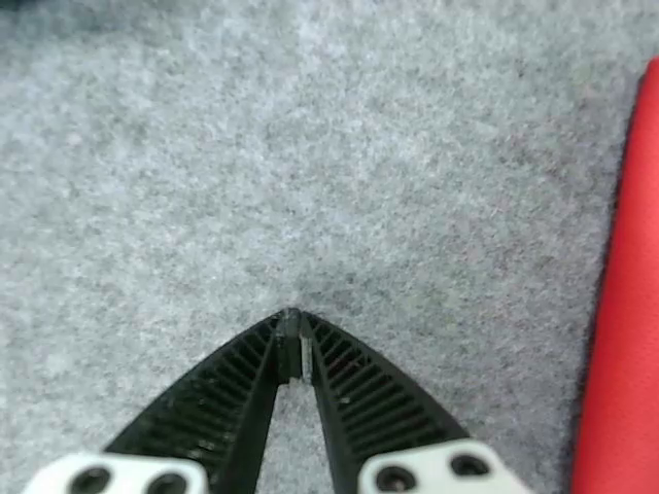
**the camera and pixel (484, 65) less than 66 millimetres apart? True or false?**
False.

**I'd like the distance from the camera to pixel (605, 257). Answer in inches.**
4.9 inches.

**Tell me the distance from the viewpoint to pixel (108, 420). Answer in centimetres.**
12.3 centimetres.

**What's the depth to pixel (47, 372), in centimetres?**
12.0 centimetres.

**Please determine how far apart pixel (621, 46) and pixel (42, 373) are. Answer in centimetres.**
16.8 centimetres.

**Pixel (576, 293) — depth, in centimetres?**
12.6 centimetres.

